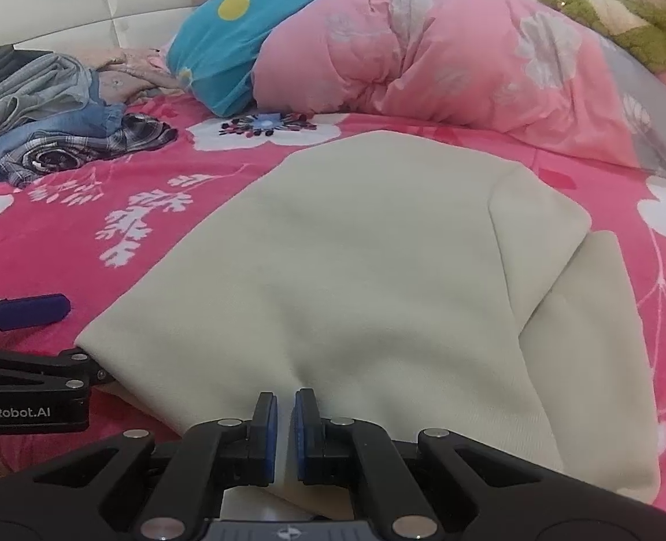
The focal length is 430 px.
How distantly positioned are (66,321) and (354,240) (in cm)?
18.2

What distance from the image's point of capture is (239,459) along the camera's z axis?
84mm

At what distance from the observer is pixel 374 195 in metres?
0.220

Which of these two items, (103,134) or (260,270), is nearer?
(260,270)

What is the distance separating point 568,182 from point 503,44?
18.8 centimetres

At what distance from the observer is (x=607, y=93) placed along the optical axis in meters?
0.416

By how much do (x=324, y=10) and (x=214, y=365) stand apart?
55.0cm

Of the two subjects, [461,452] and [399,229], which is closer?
[461,452]

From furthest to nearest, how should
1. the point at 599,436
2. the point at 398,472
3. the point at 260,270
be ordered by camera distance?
the point at 260,270, the point at 599,436, the point at 398,472

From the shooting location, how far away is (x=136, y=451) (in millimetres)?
73

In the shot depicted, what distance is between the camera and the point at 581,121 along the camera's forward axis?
0.450 meters

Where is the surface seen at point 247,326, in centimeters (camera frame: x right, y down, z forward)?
(-3.3, 2.2, 16.7)

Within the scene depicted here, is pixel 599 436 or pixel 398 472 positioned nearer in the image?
pixel 398 472

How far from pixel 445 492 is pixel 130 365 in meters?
0.126

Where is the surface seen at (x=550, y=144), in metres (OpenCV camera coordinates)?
(0.277, -0.161, 0.483)

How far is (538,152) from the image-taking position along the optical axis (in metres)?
0.485

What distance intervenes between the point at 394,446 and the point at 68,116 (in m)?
0.579

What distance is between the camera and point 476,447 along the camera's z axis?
0.083 meters

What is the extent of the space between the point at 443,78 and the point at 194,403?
492mm

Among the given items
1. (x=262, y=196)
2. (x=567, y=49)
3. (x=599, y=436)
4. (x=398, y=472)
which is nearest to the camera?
(x=398, y=472)

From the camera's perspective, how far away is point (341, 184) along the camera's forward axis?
0.231 m

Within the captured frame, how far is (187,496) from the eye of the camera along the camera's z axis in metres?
0.060

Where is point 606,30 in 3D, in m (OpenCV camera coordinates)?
(0.351, -0.305, 0.402)
